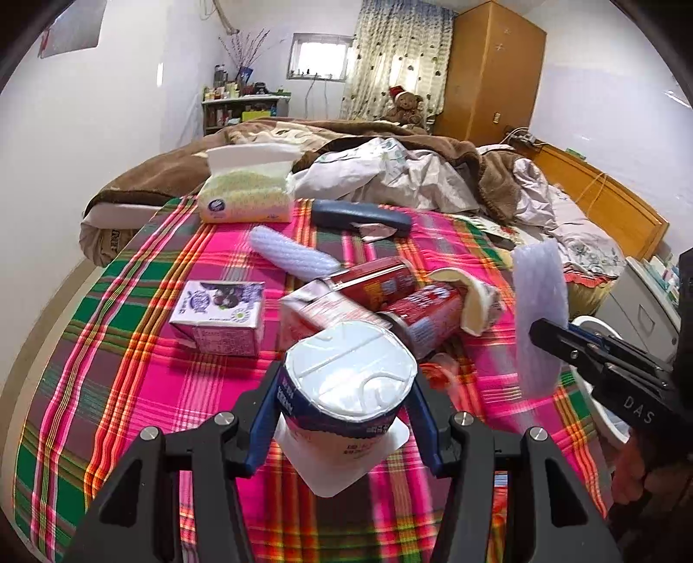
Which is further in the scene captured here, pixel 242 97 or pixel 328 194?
pixel 242 97

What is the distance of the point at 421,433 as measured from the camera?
0.269 feet

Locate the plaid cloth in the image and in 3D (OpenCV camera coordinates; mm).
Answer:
(143,346), at (-177, 42, 186)

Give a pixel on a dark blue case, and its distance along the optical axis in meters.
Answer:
(361, 214), 0.358 meters

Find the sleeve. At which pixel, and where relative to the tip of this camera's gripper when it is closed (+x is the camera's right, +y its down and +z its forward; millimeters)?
(538, 289), offset (125, -41, 8)

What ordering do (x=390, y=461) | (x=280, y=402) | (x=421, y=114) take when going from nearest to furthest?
(x=280, y=402) → (x=390, y=461) → (x=421, y=114)

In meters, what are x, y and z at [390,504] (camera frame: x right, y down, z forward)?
(0.030, 0.131, 0.132)

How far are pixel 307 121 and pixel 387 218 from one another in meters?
1.40

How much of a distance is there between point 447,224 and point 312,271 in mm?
298

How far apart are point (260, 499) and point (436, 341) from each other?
170mm

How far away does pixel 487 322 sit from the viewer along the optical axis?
0.23 m

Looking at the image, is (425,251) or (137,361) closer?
(137,361)

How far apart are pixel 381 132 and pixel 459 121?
0.96 meters

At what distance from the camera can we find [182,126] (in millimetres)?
1452

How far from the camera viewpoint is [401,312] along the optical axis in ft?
0.63

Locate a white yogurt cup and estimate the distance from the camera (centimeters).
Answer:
[348,379], 8.8 centimeters

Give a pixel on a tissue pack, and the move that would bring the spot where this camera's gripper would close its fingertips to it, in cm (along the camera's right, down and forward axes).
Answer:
(246, 190), offset (-13.1, -18.3, 19.6)

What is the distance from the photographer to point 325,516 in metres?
0.12

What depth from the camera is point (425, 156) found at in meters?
0.74

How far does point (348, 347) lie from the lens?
9.8cm

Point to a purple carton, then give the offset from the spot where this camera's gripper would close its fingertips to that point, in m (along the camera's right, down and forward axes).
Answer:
[218, 315], offset (-0.092, -0.023, 0.052)

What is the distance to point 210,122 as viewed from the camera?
5.780 ft

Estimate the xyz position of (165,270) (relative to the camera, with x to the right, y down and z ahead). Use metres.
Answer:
(-0.206, -0.034, 0.261)
